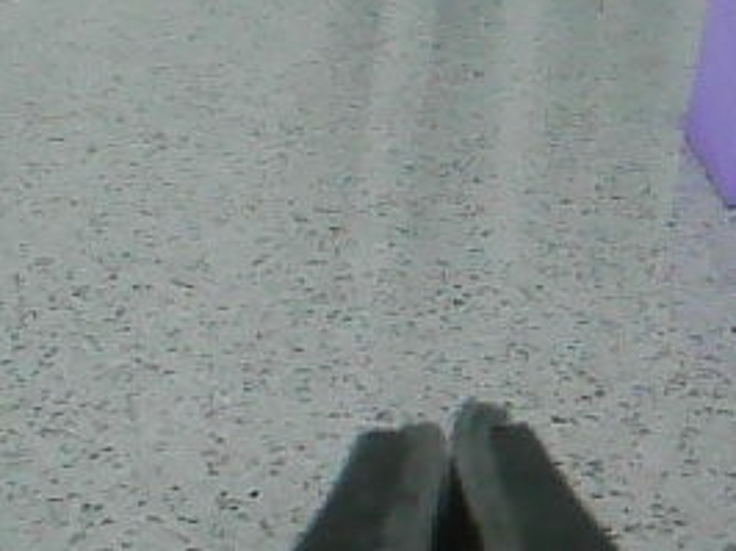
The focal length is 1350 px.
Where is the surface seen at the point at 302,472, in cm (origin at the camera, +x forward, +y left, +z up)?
(26.6, 1.2, -3.8)

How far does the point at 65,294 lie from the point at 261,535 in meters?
0.10

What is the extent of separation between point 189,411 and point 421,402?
1.92 inches

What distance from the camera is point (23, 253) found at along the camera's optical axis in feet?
1.12

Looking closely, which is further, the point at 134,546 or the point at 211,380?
the point at 211,380

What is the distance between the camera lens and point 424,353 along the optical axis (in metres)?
0.31

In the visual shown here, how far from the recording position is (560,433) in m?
0.28

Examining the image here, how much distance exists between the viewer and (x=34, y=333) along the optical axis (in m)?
0.31

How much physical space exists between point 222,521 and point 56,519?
29 millimetres

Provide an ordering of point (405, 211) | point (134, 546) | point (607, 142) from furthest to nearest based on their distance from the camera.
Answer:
point (607, 142) > point (405, 211) > point (134, 546)

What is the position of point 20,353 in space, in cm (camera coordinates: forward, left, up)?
(29.9, 7.5, -1.6)

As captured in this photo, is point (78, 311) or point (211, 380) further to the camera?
point (78, 311)

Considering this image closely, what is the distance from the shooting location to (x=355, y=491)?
10.7 cm

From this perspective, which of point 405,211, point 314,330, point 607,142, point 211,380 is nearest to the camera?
point 211,380

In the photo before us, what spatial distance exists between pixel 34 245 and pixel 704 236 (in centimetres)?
18.1

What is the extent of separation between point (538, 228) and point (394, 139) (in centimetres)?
7.2

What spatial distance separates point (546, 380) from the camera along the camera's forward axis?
30.2cm

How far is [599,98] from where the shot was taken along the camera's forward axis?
1.566 ft

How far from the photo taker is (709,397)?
11.83 inches

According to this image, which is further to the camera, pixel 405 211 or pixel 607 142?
pixel 607 142

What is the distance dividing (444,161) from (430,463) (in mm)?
306

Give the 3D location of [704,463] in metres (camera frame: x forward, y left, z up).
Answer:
(0.277, -0.069, -0.038)

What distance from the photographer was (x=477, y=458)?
0.11 metres
